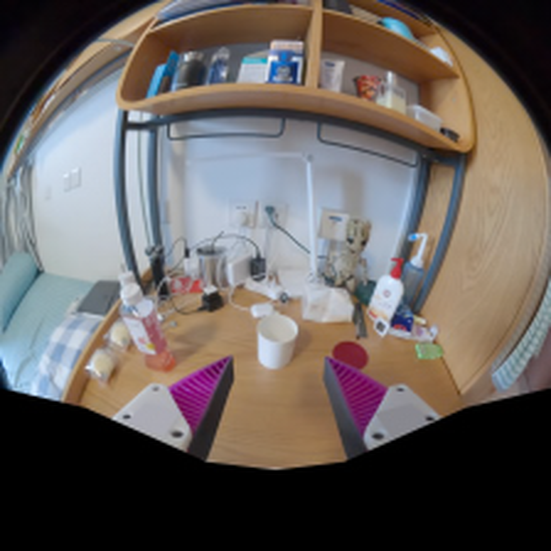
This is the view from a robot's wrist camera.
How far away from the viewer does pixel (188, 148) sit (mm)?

520 millimeters

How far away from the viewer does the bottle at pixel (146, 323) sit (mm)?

299 millimeters

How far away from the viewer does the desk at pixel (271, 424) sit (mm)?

304 millimeters

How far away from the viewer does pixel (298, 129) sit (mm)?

499 millimeters

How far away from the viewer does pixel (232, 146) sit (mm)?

524 millimeters

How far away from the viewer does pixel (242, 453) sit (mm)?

248 millimeters

